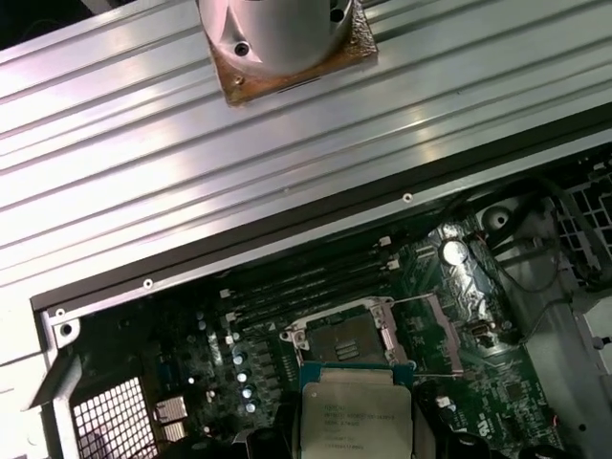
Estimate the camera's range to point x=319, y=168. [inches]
14.7
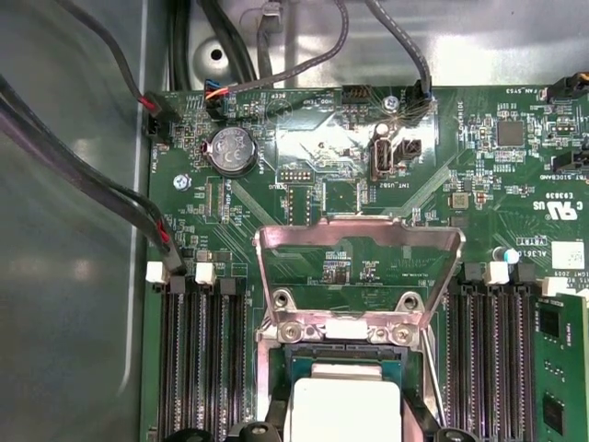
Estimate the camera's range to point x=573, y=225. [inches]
6.1
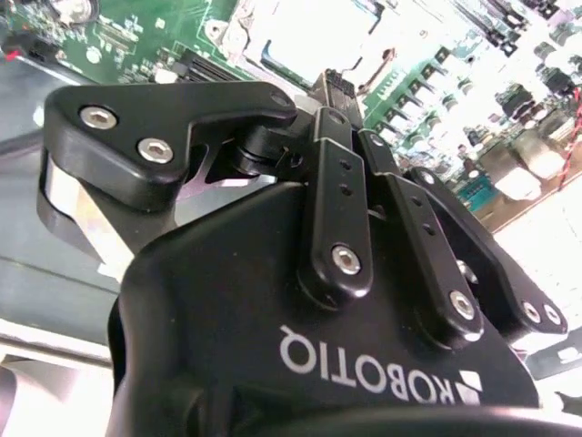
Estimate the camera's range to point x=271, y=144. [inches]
4.1
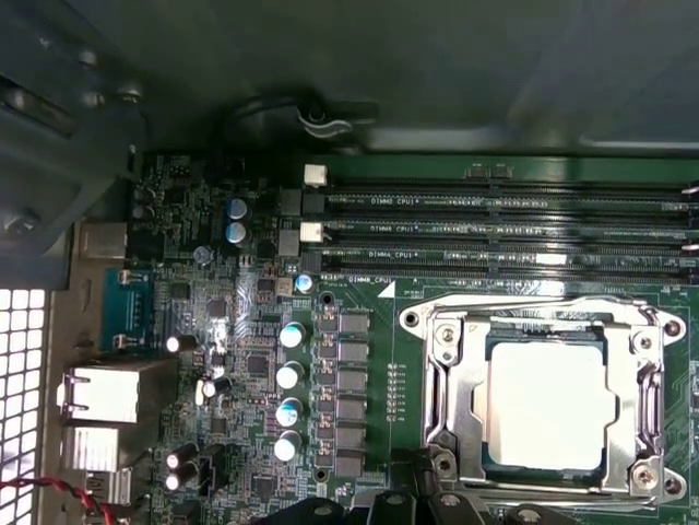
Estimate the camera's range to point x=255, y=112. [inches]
5.2
